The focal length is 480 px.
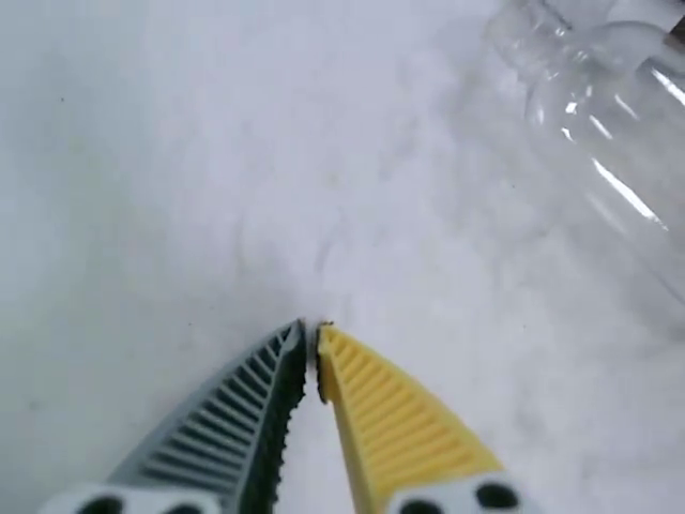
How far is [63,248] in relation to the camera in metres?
0.157

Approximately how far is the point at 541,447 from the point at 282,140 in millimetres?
121

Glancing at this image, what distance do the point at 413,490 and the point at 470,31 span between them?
0.461ft

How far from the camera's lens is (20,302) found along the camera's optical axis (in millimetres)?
156

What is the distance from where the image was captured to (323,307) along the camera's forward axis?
148mm

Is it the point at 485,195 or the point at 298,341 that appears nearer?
the point at 298,341

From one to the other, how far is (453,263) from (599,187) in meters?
0.050

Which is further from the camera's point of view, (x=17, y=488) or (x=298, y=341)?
(x=17, y=488)

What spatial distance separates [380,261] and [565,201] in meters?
0.059

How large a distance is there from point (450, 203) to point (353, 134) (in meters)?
0.038

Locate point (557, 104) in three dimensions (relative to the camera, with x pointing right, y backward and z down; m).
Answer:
(0.067, -0.152, -0.048)

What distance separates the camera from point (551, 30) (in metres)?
0.156

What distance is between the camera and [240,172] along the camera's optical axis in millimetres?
156

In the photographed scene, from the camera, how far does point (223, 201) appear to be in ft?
0.509

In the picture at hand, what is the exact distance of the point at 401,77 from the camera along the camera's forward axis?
15.7 centimetres

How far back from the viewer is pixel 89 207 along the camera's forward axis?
15.9 centimetres

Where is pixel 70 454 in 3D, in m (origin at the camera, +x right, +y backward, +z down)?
(-0.084, -0.148, 0.060)

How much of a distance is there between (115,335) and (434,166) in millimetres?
113

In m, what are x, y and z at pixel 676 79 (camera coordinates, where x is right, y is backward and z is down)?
(0.104, -0.150, -0.056)

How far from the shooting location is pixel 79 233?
158 mm
